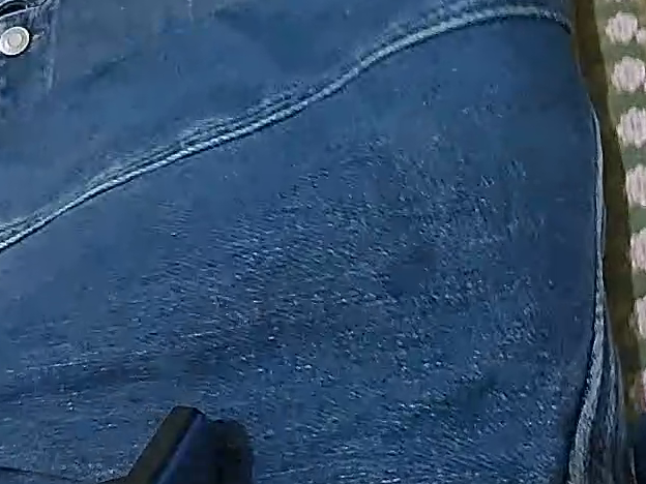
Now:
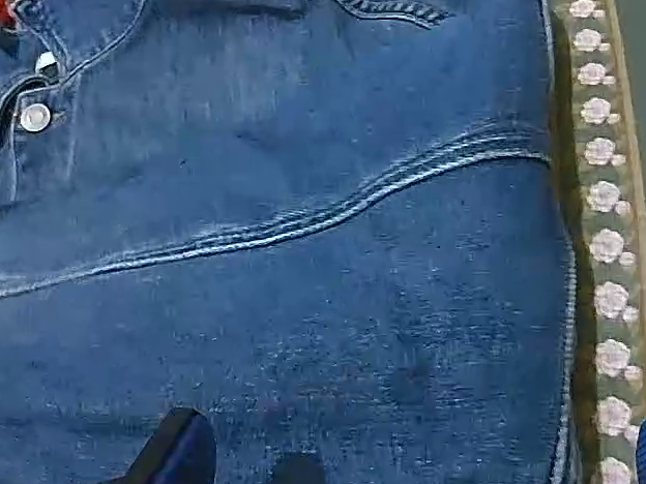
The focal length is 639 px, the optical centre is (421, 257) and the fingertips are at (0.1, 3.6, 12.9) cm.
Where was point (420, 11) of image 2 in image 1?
out of view
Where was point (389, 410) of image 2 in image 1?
[387, 305]
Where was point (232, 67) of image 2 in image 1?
out of view
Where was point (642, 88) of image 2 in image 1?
out of view
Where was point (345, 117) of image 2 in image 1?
out of view
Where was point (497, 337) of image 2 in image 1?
[513, 210]
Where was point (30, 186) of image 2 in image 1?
[9, 111]
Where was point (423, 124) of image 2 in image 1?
out of view
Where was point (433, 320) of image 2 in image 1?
[435, 194]
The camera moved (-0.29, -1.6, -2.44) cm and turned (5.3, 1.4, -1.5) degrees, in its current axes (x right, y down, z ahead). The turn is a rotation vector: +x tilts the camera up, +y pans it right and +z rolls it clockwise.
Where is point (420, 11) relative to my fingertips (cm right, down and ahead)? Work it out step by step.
In image 1: out of view, so can't triangulate
Depth: about 25.8 cm
Right of the camera: about 0.0 cm
Down from the camera: about -10.5 cm
Offset = (right, down, depth) - fingertips = (0.0, -10.5, 25.8) - (0.1, 3.6, 12.9) = (-0.1, -14.1, 12.9) cm
Between the fingers? no
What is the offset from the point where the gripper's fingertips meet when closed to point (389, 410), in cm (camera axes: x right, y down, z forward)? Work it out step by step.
In image 1: (387, 305)
Lens distortion: small
With the camera's turn undone = (387, 305) rotated by (-5.3, -1.4, 1.5) degrees = (369, 364)
Parallax in y = 364 - 410 = -46 px
Pixels from centre = 364 - 257 = 107 px
Depth = (focal length * move down - pixels from centre * move ahead) / parallax = (639 * (-1.6) - 107 * (-2.44)) / (-46) = (-1022.4 - (-261.08)) / (-46) = -761.32 / (-46) = 16.6 cm
Right of the camera = (x - centre x) * depth / focal length = (389 - 421) * 16.6 / 639 = -0.8 cm
Down from the camera = (y - centre y) * depth / focal length = (410 - 257) * 16.6 / 639 = 4.0 cm
Offset = (right, down, depth) - fingertips = (-0.8, 4.0, 16.6) - (0.1, 3.6, 12.9) = (-0.9, 0.4, 3.7) cm
Between the fingers? no
